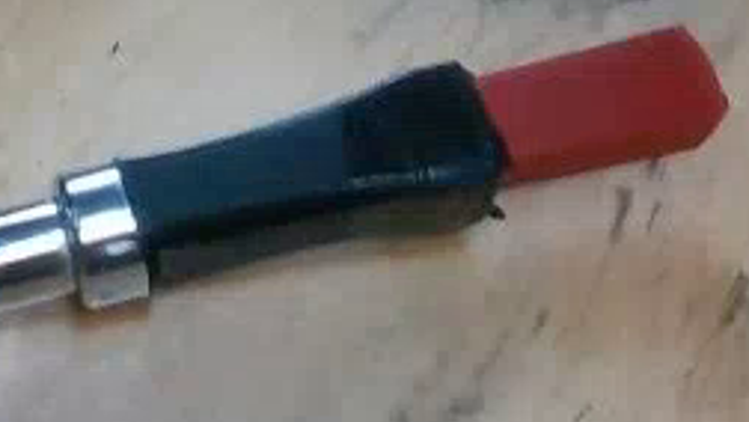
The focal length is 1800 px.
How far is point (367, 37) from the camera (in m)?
0.380
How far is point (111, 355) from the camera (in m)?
0.336
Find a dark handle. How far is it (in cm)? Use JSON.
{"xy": [405, 158], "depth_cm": 33.3}
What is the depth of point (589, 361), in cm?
34.3
